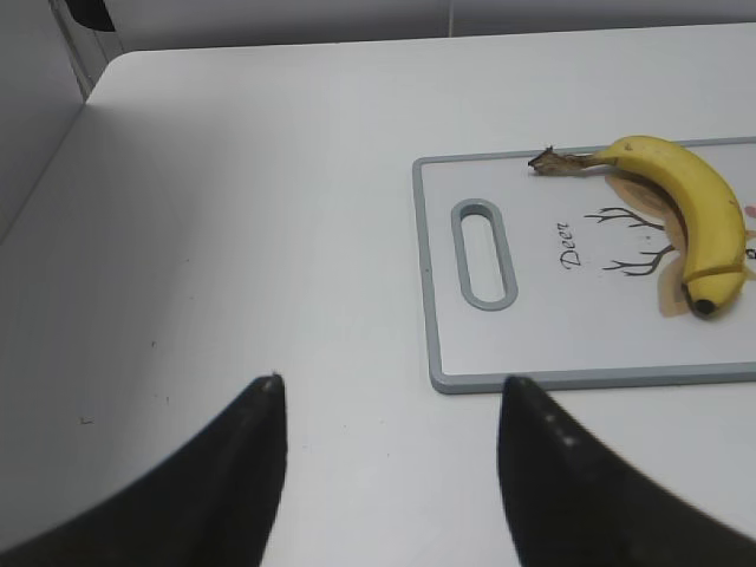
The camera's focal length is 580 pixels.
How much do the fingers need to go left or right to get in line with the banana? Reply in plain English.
0.229 m to the right.
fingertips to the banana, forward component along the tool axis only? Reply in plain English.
Approx. 0.312 m.
